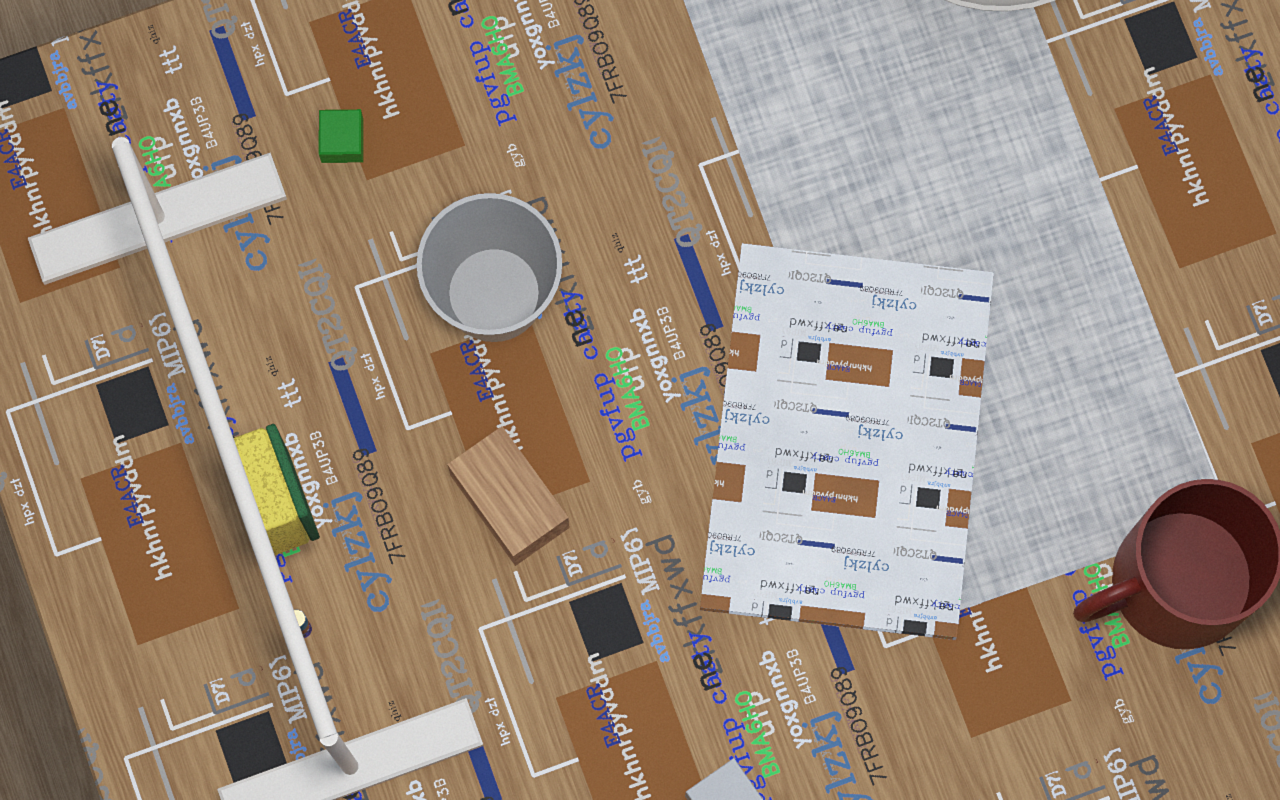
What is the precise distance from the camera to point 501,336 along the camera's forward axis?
7.263 feet

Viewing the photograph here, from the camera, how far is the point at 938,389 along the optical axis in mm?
2248

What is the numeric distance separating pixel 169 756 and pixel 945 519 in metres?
0.496

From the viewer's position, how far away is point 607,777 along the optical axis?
87.06 inches

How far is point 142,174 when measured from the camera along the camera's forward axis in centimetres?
216.6

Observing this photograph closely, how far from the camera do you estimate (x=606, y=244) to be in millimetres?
2278

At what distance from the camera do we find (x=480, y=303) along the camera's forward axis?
2.266 meters

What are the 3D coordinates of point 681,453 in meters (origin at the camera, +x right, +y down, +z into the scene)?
(0.026, 0.033, 2.252)

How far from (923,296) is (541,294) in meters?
0.237

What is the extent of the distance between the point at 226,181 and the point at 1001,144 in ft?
1.599

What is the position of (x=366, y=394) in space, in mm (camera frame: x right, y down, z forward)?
(-170, -3, 2259)

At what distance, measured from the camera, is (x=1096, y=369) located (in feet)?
7.425

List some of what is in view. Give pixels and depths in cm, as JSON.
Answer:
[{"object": "book", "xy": [847, 442], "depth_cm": 224.1}, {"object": "block", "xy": [341, 136], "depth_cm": 226.8}]

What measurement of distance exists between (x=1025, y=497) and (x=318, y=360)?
1.466 feet

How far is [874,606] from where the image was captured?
222.0cm
